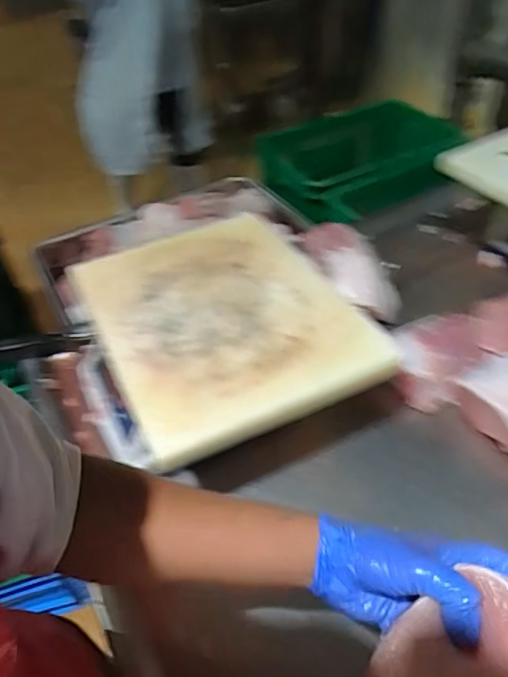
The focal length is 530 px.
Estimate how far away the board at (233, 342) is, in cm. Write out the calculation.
Edges: (138, 433), (383, 327)
Physical span ~ 34.5 cm
Span in pixels = sqrt((383 - 138)**2 + (433 - 327)**2) = 267 px
Distance from the camera = focal length * physical span / span in pixels = 530 * 34.5 / 267 = 68.5 cm
